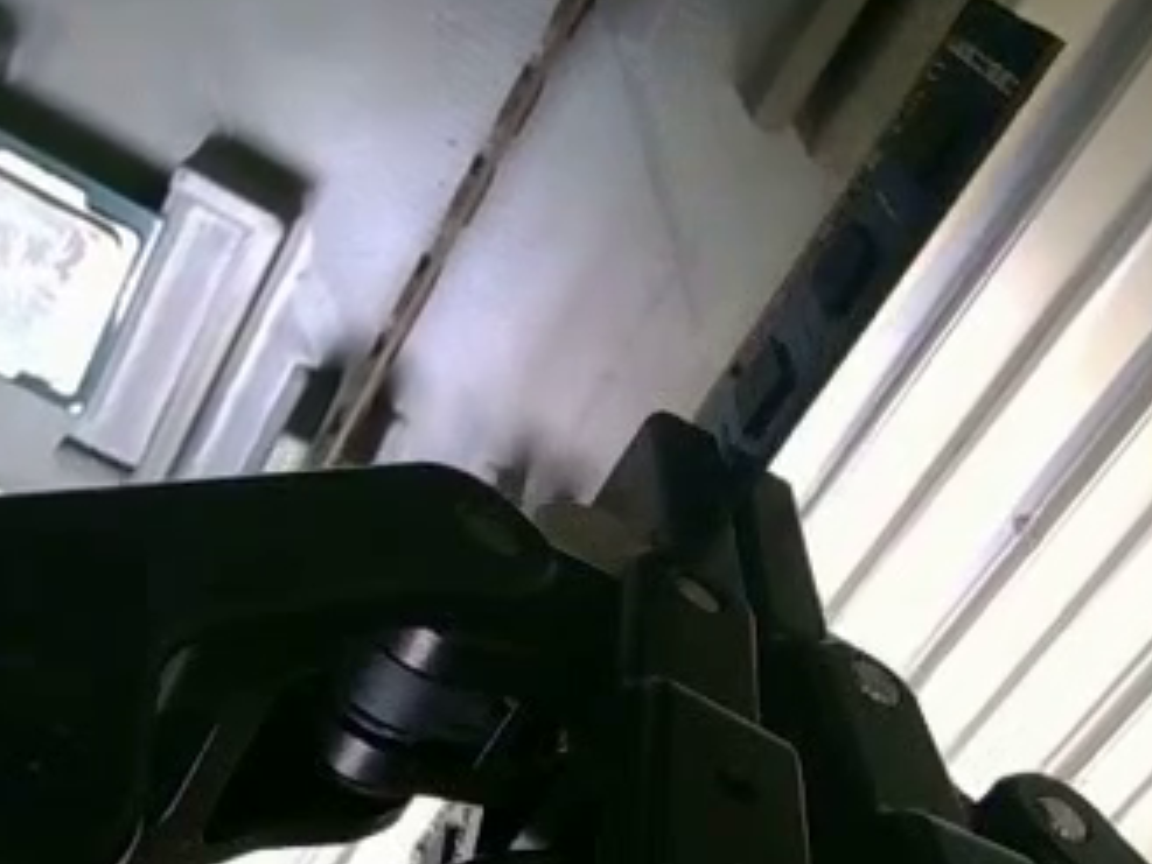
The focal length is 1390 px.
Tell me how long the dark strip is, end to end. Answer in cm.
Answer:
It's 5.1 centimeters long.
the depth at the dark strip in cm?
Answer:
14.1 centimeters, roughly.
